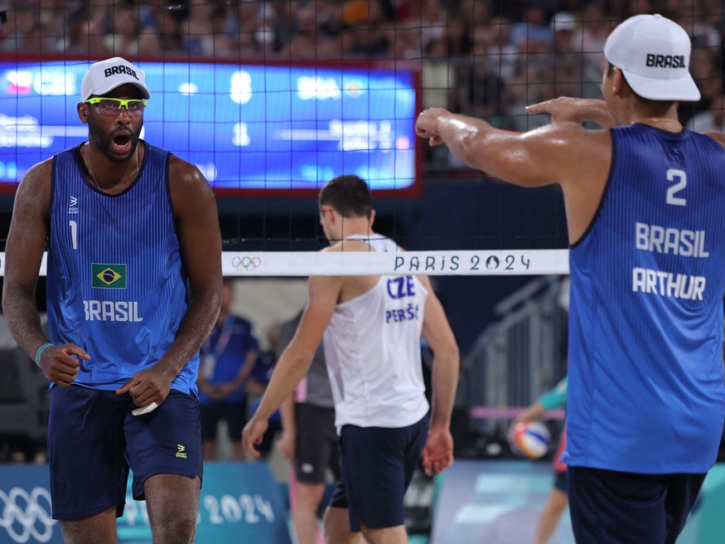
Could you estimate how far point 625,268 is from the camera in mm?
6695

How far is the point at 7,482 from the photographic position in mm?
16252

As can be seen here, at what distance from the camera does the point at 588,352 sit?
6785 millimetres

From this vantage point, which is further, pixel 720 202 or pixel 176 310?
pixel 176 310

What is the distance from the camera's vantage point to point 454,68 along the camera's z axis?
22.5 m

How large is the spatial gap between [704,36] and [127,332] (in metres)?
15.4

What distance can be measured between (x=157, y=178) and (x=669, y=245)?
2.64m

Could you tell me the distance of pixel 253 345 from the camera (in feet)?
72.1

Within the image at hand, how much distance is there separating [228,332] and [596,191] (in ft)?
50.5

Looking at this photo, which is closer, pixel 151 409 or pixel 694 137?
pixel 694 137

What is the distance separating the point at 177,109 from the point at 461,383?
357cm

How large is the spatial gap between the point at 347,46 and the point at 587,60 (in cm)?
250

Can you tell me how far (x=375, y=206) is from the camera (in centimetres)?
2119

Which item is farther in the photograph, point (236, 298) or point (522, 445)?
point (236, 298)

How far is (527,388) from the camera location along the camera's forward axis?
2083 centimetres

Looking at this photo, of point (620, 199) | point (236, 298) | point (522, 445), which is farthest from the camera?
point (236, 298)

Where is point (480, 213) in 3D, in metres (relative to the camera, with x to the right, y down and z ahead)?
(1.10, -0.55, 22.48)

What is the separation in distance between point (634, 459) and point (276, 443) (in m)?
16.9

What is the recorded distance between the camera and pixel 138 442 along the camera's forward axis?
8.54 metres

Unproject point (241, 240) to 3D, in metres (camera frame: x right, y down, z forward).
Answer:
(-0.58, -0.15, 11.42)

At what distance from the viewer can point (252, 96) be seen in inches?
796

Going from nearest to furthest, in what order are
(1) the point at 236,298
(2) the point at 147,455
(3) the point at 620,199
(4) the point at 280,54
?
1. (3) the point at 620,199
2. (2) the point at 147,455
3. (4) the point at 280,54
4. (1) the point at 236,298

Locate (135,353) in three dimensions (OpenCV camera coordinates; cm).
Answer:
(-82, 30, 870)
